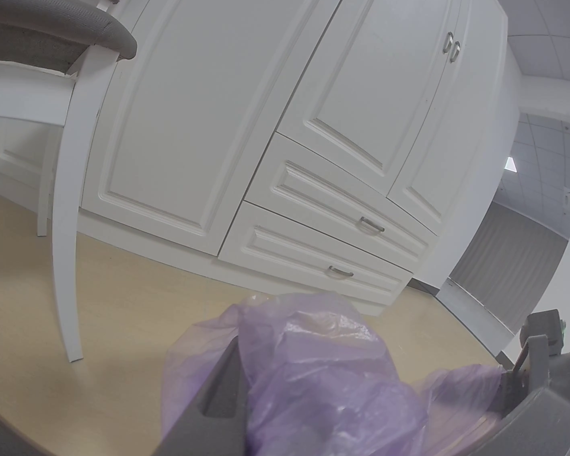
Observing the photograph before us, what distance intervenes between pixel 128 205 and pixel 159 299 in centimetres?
24.8

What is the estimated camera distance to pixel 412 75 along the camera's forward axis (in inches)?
19.22

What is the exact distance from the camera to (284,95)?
1.419 feet

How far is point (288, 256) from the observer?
0.615 meters

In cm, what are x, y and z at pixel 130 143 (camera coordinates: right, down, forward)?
(-34.4, -19.7, 37.5)

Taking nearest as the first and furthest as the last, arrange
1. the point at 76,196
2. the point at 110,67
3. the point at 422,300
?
1. the point at 110,67
2. the point at 76,196
3. the point at 422,300

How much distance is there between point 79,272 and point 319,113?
26.86 inches

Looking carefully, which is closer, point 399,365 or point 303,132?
point 303,132

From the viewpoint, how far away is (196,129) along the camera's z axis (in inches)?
16.16

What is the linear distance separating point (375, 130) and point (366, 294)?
59.3 centimetres

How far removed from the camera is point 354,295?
0.775 m

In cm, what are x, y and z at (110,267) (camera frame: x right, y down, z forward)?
(-42.7, 9.8, 39.9)

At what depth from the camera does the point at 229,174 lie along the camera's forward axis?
0.473 metres

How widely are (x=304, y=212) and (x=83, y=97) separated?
1.688 feet

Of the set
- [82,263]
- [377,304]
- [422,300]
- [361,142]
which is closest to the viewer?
[82,263]

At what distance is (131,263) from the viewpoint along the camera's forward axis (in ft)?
1.491

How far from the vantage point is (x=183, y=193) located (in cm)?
45.9

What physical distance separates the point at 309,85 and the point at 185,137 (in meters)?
0.312

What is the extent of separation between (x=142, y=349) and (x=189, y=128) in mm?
464

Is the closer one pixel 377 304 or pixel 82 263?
pixel 82 263

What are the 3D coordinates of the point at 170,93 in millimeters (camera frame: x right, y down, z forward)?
(-237, -295, 361)

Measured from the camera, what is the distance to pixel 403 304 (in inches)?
50.36

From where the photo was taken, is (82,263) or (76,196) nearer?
(76,196)
